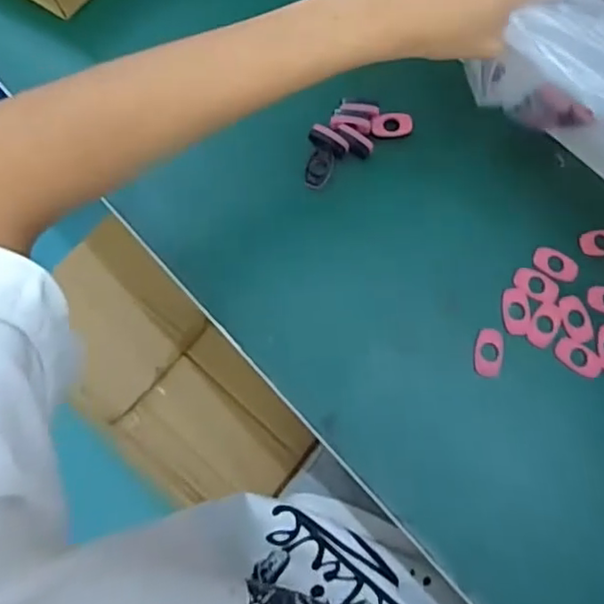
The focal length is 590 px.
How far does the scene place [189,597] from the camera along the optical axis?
301mm

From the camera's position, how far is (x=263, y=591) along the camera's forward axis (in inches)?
13.78

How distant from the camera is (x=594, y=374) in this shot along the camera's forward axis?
0.417 metres

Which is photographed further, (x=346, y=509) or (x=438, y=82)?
(x=346, y=509)

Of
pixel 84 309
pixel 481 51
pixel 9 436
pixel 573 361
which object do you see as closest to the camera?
pixel 9 436

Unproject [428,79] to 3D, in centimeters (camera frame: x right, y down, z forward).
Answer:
(10.0, -17.7, 43.5)

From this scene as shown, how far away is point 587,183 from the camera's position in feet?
1.454

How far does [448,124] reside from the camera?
444mm

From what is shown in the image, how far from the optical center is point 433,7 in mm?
287

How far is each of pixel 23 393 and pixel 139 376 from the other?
0.578 metres

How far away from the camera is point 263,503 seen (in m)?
0.562

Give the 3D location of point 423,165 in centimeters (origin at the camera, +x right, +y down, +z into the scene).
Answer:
(9.9, -11.2, 45.7)

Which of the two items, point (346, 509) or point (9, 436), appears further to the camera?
point (346, 509)

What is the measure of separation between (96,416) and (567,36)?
2.308 feet

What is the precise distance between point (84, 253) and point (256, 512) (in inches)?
17.09

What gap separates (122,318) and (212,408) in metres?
0.167

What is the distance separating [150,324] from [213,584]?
0.544 meters

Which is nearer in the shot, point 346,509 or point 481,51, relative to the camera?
point 481,51

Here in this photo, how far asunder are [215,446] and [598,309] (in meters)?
0.530

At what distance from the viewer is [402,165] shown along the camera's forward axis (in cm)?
45.9

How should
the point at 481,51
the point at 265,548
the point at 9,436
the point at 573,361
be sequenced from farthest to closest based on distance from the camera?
the point at 265,548
the point at 573,361
the point at 481,51
the point at 9,436

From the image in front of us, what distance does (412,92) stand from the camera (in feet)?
1.451

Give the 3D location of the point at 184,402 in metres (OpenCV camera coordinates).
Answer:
(-0.146, 0.117, 0.820)
